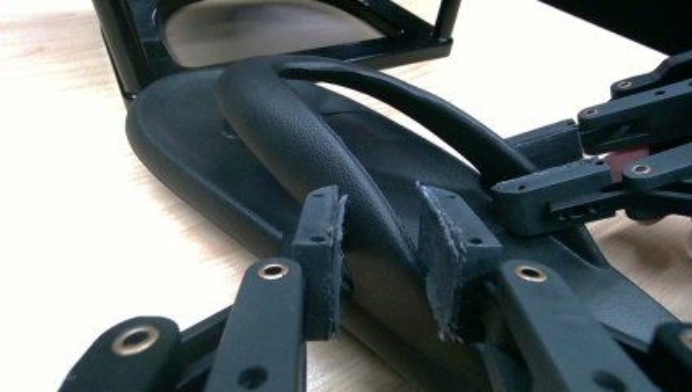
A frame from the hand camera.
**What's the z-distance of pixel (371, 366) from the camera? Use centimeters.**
13.1

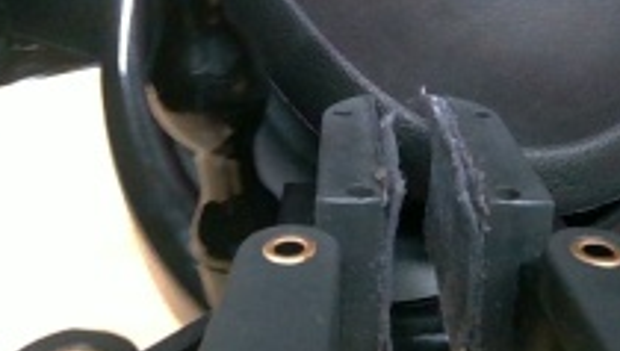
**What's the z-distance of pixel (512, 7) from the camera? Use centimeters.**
12.8

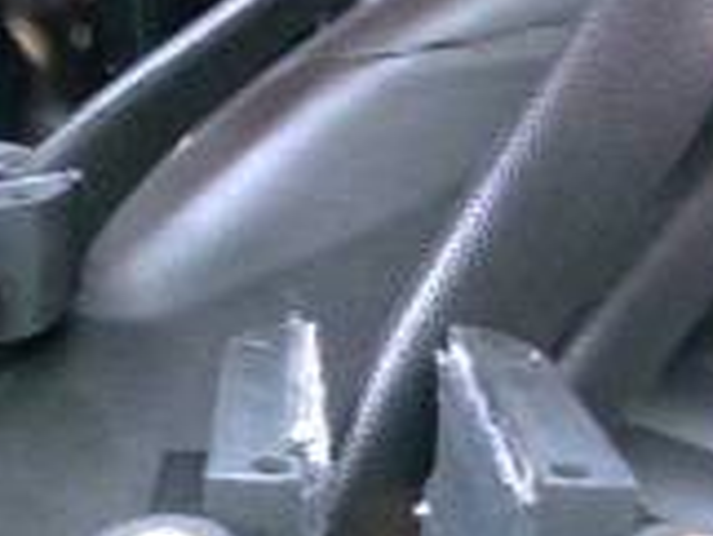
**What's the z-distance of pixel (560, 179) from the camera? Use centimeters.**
10.8

